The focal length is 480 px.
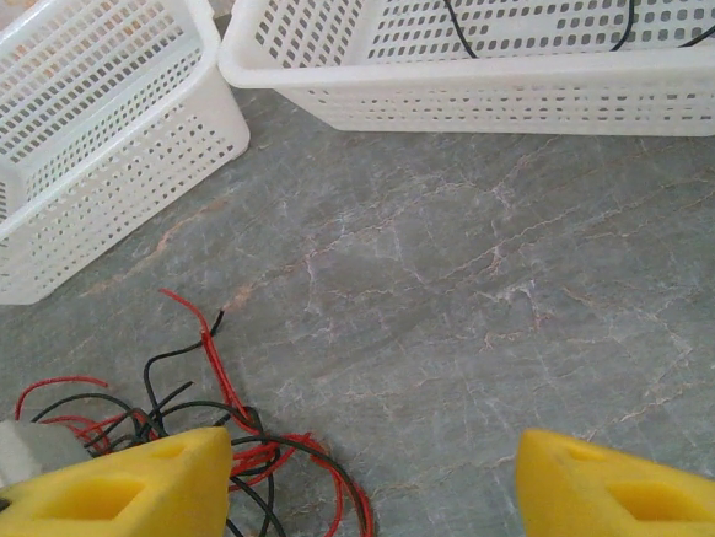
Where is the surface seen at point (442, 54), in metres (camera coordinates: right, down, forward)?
(0.068, -0.170, 0.379)

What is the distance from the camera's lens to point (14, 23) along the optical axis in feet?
1.573

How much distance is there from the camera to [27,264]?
40.5cm

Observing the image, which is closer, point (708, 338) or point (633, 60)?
point (633, 60)

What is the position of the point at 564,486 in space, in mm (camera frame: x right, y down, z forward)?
(31, 33, 70)

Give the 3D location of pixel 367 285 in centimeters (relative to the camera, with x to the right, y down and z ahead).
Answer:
(0.8, 1.2, 33.6)

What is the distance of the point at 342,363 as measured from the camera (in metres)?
0.323

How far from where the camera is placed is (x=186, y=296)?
1.317ft

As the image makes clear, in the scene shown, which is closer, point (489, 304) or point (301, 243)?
point (489, 304)

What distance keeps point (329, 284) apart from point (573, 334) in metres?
0.166

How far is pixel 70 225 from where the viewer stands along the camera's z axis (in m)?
0.387

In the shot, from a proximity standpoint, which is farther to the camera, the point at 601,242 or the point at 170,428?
the point at 170,428

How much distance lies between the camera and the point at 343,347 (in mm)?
327

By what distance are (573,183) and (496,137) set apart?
66mm

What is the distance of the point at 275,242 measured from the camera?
38.4 cm

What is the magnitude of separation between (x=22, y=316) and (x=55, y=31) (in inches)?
11.27

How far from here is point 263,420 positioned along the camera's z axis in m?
0.330

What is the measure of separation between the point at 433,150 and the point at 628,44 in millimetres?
148

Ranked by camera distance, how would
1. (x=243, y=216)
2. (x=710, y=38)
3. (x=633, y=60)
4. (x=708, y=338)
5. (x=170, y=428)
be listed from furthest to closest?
(x=243, y=216) > (x=170, y=428) > (x=710, y=38) > (x=708, y=338) > (x=633, y=60)

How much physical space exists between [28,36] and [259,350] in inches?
16.06

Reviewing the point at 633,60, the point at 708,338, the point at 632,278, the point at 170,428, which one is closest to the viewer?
the point at 633,60

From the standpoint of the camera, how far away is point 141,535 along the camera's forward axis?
0.198 feet

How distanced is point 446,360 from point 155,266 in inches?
10.85
